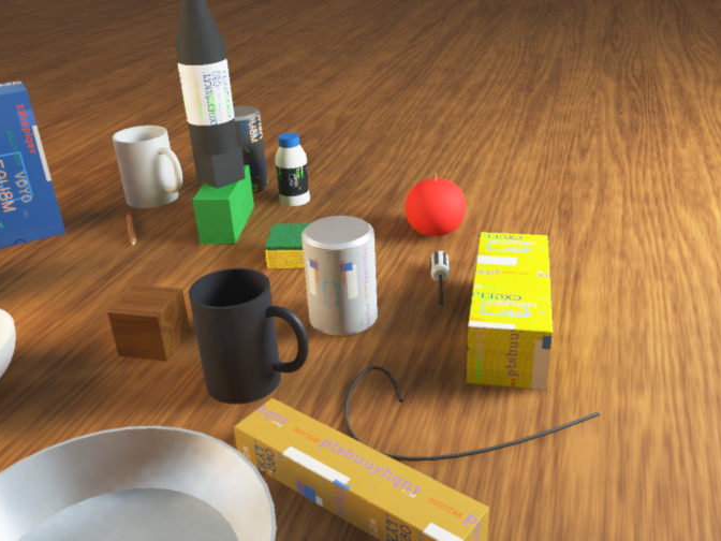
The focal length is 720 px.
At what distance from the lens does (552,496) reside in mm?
557

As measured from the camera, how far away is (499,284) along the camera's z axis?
2.336ft

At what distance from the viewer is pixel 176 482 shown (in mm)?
576

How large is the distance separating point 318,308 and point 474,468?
24.6 cm

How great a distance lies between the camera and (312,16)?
2467 mm

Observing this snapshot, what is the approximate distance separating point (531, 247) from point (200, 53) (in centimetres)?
46.0

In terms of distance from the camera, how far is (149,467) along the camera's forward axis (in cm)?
58.0

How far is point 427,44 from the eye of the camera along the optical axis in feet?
6.58

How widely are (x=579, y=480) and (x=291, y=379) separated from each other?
282 mm

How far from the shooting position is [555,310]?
0.79 meters

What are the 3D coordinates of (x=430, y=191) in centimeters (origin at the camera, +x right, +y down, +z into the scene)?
(9.0, -10.1, 91.9)

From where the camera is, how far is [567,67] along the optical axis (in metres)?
1.72

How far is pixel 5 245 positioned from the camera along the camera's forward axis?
38.81 inches

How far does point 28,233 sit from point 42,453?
51.6 centimetres

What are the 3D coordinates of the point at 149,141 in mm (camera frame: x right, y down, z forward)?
(-303, -186, 1041)

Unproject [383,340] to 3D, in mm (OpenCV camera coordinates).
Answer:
(24, 73, 752)
